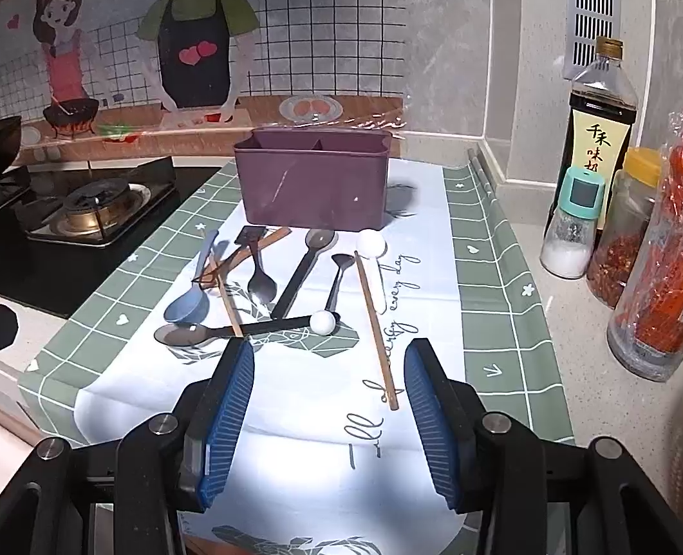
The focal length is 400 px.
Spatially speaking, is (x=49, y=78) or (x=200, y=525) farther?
(x=49, y=78)

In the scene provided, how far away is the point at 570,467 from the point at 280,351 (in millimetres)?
283

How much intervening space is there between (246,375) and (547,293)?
0.373 metres

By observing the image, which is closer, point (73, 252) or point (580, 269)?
point (580, 269)

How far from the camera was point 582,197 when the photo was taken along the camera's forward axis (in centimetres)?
35.2

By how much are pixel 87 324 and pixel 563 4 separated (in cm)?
65.3

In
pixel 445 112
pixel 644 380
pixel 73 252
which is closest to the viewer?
pixel 644 380

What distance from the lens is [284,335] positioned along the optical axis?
349mm

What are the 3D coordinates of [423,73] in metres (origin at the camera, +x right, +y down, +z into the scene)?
(0.144, -0.345, 0.604)

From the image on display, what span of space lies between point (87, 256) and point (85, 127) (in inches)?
21.50

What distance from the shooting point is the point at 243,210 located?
54.6 cm

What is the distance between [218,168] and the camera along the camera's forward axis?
0.672 meters

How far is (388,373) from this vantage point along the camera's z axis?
0.308 metres

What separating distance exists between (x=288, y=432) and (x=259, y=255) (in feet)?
0.777

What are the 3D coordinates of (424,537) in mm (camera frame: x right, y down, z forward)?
(53, 166, 208)

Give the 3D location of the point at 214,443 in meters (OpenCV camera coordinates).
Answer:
(-0.026, 0.036, 0.076)

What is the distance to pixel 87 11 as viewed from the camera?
0.590 m

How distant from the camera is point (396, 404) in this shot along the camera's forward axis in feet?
0.934

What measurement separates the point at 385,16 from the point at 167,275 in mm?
530

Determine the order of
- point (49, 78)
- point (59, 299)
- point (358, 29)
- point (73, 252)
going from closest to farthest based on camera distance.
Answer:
point (59, 299)
point (73, 252)
point (358, 29)
point (49, 78)

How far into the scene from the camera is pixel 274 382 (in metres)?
0.305

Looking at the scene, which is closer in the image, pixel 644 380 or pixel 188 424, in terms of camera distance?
pixel 188 424

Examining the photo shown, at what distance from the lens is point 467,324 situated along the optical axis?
1.159 feet
